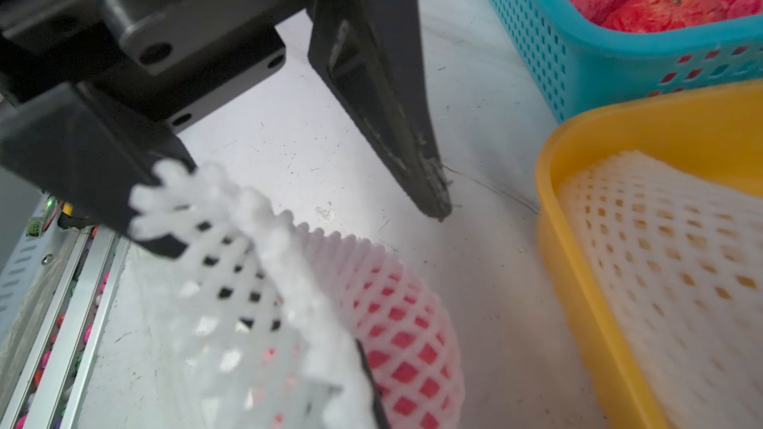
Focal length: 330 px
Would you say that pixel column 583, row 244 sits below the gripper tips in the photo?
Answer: No.
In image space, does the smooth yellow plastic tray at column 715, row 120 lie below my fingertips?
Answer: No.
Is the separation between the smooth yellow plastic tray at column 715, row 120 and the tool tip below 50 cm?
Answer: Yes
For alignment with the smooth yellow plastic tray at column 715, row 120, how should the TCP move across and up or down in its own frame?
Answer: It's 19.7 cm to the right and 3.3 cm up.
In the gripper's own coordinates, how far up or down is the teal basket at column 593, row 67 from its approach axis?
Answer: The up/down offset of the teal basket at column 593, row 67 from the tool axis, in the gripper's own frame, is 5.5 cm up.
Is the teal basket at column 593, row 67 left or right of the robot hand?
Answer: For the teal basket at column 593, row 67, it's right.
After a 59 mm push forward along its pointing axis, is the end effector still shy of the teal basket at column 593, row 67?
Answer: Yes
